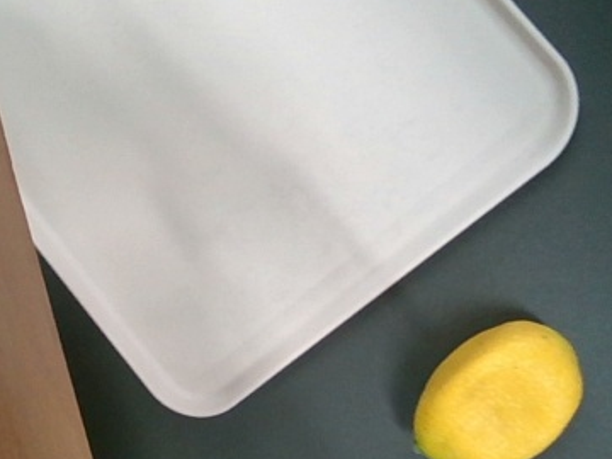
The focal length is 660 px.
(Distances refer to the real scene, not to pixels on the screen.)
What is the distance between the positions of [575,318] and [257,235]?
0.166 m

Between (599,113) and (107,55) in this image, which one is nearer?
(599,113)

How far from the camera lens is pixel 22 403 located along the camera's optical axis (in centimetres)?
18.2

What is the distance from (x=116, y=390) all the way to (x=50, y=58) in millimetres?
199

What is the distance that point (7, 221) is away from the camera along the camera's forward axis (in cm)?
20.1

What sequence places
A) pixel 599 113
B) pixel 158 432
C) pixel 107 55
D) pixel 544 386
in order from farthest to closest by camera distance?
pixel 158 432 > pixel 107 55 > pixel 599 113 > pixel 544 386

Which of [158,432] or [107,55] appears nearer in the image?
[107,55]

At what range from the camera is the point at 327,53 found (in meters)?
0.343

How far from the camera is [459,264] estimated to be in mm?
346

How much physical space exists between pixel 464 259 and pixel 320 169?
8.7cm

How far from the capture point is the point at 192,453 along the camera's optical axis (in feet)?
1.248

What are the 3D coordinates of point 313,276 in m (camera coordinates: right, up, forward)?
(0.003, -0.025, 0.355)

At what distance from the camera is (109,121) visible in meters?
0.363

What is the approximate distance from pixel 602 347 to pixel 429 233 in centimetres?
10.1

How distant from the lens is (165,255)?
1.202 feet

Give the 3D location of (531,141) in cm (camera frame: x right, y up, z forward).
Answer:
(10.7, 4.2, 33.4)

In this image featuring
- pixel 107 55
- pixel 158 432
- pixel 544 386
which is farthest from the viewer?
pixel 158 432

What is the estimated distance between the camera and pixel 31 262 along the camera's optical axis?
20.7cm

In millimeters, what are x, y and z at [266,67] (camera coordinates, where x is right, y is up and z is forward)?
(-22, 85, 348)

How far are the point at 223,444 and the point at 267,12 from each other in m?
0.243

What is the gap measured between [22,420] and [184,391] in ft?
0.647

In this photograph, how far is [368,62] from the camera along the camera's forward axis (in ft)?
1.117

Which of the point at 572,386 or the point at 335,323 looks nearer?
the point at 572,386
